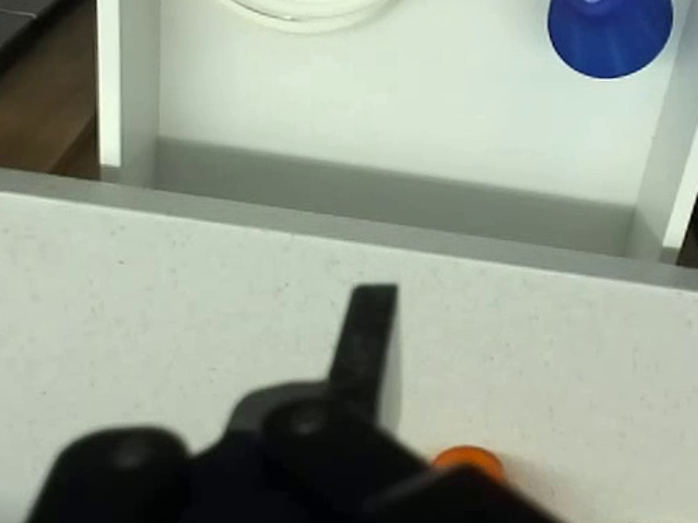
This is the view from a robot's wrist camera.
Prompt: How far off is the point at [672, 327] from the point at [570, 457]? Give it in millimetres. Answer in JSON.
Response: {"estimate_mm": 122}

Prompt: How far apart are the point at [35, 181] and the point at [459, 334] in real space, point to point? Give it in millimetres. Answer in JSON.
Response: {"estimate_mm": 274}

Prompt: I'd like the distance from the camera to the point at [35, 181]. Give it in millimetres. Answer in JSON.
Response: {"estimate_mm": 632}

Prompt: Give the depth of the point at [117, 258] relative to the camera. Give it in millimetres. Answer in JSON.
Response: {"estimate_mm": 630}

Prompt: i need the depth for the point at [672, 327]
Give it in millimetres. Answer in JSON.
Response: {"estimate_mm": 612}

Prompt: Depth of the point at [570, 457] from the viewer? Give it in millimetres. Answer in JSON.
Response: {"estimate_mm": 676}

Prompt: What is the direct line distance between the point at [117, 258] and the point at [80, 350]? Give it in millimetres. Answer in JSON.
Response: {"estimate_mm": 77}

